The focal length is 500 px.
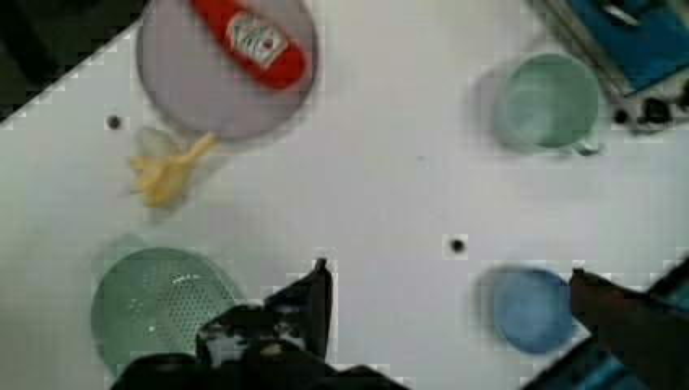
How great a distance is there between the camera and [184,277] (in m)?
0.593

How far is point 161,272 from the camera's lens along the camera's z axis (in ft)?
1.944

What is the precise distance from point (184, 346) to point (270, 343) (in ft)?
1.794

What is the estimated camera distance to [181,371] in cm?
9.3

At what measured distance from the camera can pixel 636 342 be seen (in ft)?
0.436

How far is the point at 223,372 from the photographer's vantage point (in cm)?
10.1

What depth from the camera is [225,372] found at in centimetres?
10.1

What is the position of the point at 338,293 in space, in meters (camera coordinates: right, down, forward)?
(-0.016, 0.127, 0.615)

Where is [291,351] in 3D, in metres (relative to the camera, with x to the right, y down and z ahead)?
(-0.012, 0.032, 0.100)

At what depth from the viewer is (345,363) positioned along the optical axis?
60.9cm

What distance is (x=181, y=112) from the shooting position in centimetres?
62.2

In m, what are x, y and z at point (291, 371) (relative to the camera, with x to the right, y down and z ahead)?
(-0.011, 0.034, 0.094)

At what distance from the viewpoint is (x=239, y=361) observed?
0.104m
